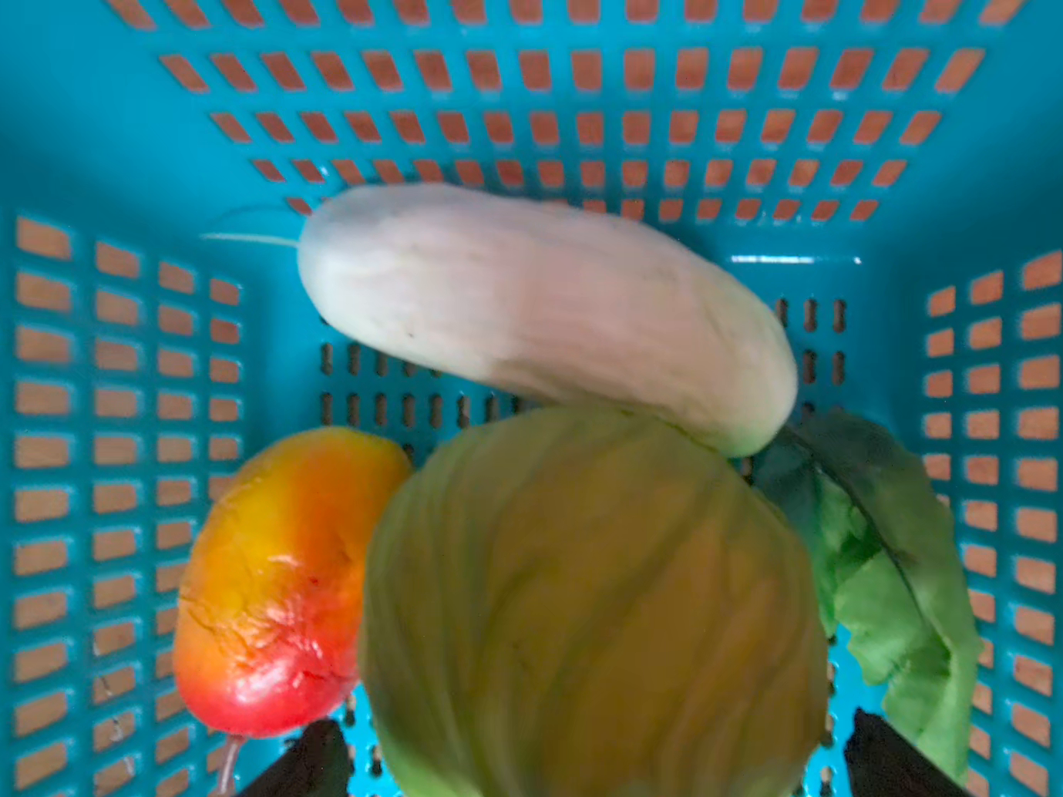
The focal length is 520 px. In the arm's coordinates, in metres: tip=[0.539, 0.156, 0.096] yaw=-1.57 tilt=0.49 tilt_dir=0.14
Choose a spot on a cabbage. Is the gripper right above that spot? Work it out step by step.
Cabbage: pixel (591, 641)
Going straight down, the gripper lands at: (593, 742)
Offset right in the image ≈ 0.001 m
Offset up in the image ≈ 0.023 m
Image right, in the arm's axes = (cos(yaw), sin(yaw)) = (cos(-1.57), sin(-1.57)) = (0.001, -1.000)
Image up, in the arm's axes = (-sin(yaw), cos(yaw)) = (1.000, 0.001)
Move = offset right × image right + offset up × image up = 0.001 × (0.001, -1.000) + 0.023 × (1.000, 0.001) = (0.023, -0.001) m
Target = tip + move = (0.539, 0.156) + (0.023, -0.001) = (0.562, 0.155) m
Distance to move = √(0.023² + (-0.001)²) = 0.023 m
Lined up (within 0.02 m)? 0.023 ≥ 0.02, so no
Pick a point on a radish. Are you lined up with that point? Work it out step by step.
Radish: pixel (541, 314)
Going straight down, the gripper lands at: (593, 742)
Offset right in the image ≈ -0.014 m
Offset up in the image ≈ 0.079 m
Image right, in the arm's axes = (cos(yaw), sin(yaw)) = (cos(-1.57), sin(-1.57)) = (0.001, -1.000)
Image up, in the arm's axes = (-sin(yaw), cos(yaw)) = (1.000, 0.001)
Move = offset right × image right + offset up × image up = -0.014 × (0.001, -1.000) + 0.079 × (1.000, 0.001) = (0.079, 0.014) m
Target = tip + move = (0.539, 0.156) + (0.079, 0.014) = (0.618, 0.170) m
Distance to move = √(0.079² + 0.014²) = 0.080 m
Lined up (within 0.02 m)? 0.080 ≥ 0.02, so no
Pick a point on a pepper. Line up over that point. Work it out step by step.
Pepper: pixel (279, 583)
Going straight down, the gripper lands at: (593, 742)
Offset right in the image ≈ -0.078 m
Offset up in the image ≈ 0.020 m
Image right, in the arm's axes = (cos(yaw), sin(yaw)) = (cos(-1.57), sin(-1.57)) = (0.001, -1.000)
Image up, in the arm's axes = (-sin(yaw), cos(yaw)) = (1.000, 0.001)
Move = offset right × image right + offset up × image up = -0.078 × (0.001, -1.000) + 0.020 × (1.000, 0.001) = (0.020, 0.078) m
Target = tip + move = (0.539, 0.156) + (0.020, 0.078) = (0.559, 0.234) m
Distance to move = √(0.020² + 0.078²) = 0.081 m
Lined up already (within 0.02 m)? 0.081 ≥ 0.02, so no
